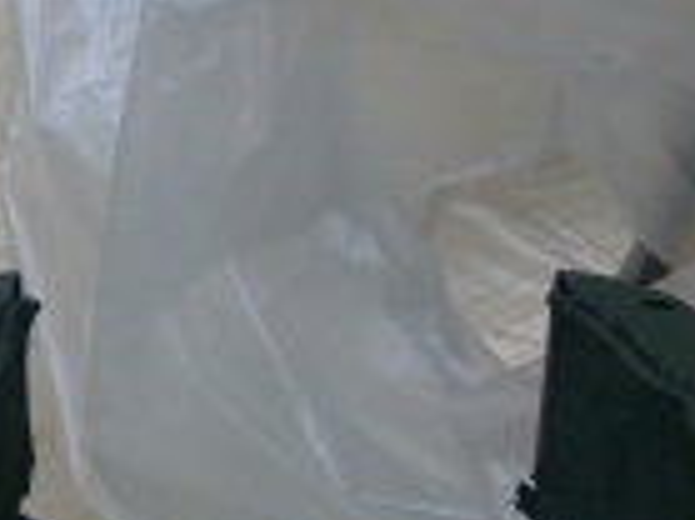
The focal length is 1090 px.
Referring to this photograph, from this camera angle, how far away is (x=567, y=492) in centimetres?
10.2

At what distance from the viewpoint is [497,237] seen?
0.246 metres

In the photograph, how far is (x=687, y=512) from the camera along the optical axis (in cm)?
8.2

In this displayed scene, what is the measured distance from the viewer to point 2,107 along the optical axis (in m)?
0.268

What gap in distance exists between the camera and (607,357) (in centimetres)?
9.4

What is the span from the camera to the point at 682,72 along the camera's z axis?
0.101 m

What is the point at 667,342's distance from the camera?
0.303 ft
